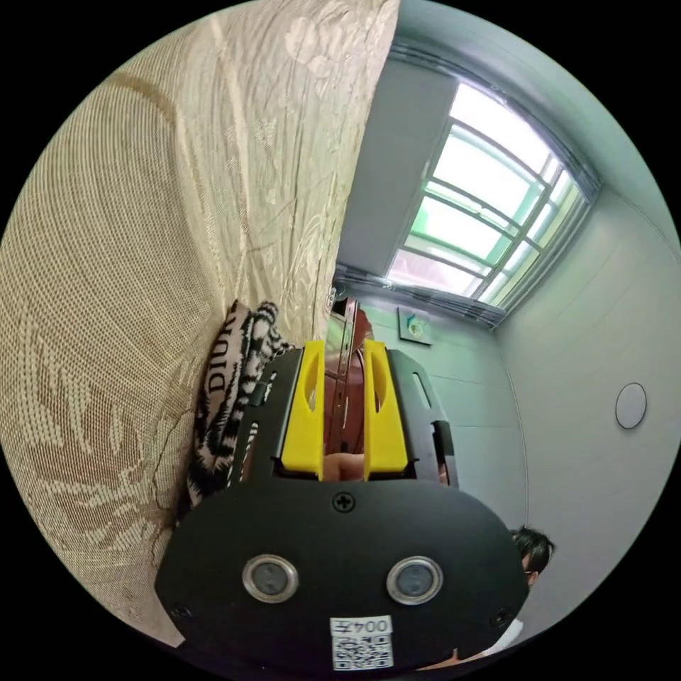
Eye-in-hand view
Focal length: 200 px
Tell me which of the spot at pixel 478,355 and the spot at pixel 467,425 sits nearer to the lens.
[a] the spot at pixel 467,425
[b] the spot at pixel 478,355
=> [a]
depth of the spot at pixel 492,381
[a] 5.09 m
[b] 2.56 m
=> [b]
Quick one: depth of the spot at pixel 467,188?
[a] 2.75 m
[b] 1.72 m
=> [b]
